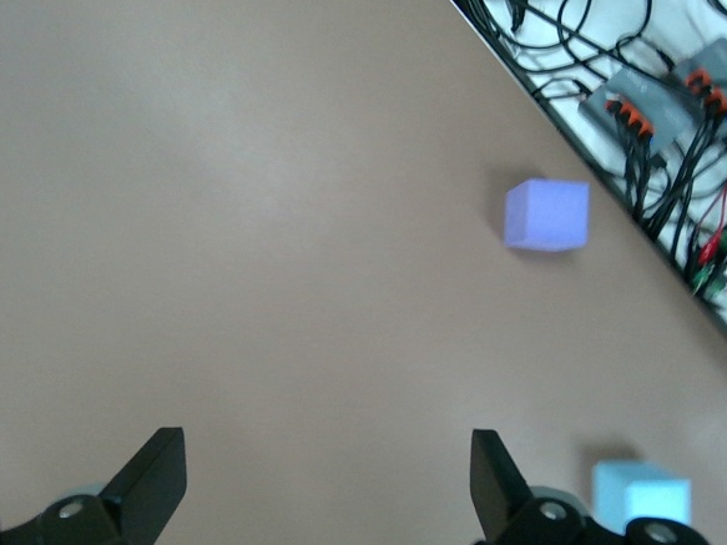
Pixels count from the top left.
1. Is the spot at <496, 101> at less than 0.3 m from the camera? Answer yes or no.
no
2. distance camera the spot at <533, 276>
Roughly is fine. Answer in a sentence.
It's roughly 0.53 m from the lens.
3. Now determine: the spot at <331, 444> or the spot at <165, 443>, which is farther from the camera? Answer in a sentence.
The spot at <331, 444> is farther.
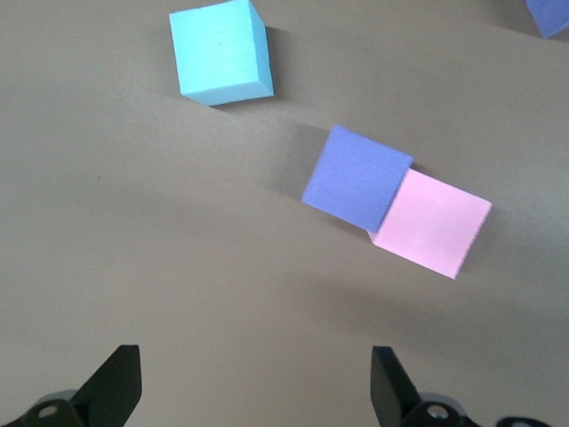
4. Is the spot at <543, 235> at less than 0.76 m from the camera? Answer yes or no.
yes
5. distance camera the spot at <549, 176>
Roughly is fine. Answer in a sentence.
It's roughly 0.32 m from the lens.
